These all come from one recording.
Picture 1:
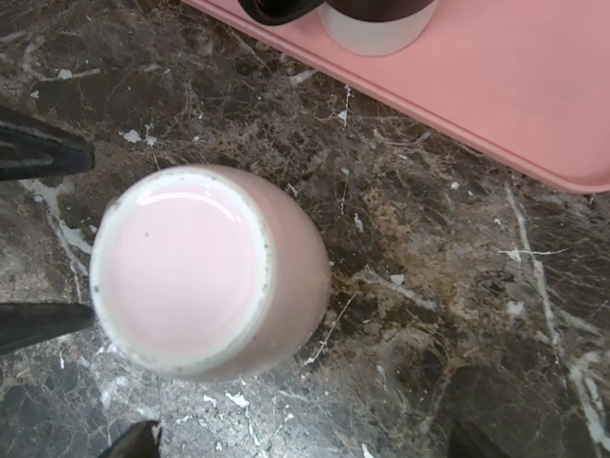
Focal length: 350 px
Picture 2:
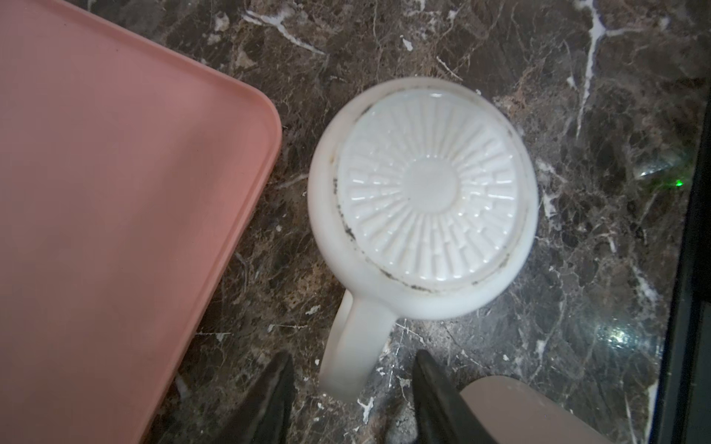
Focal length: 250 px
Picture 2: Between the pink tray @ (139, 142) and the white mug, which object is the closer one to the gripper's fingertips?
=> the white mug
